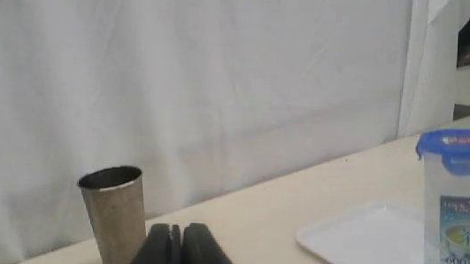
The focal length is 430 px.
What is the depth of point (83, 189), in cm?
56.0
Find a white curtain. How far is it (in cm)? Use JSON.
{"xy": [169, 73], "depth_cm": 73.7}
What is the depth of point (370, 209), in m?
0.706
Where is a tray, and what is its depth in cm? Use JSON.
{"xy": [373, 249], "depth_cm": 59.9}
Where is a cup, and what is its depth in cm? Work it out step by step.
Position in the image: (115, 219)
Endpoints: (92, 228), (144, 213)
Size in pixels = √((144 - 92)² + (228 - 213)²) = 54 px
True size ≈ 7.1 cm
Depth = focal length · true size / size in pixels = 430 · 7.1 / 54 = 56.5 cm
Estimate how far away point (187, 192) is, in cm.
81.1
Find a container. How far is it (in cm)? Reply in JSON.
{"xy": [450, 223], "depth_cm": 47.7}
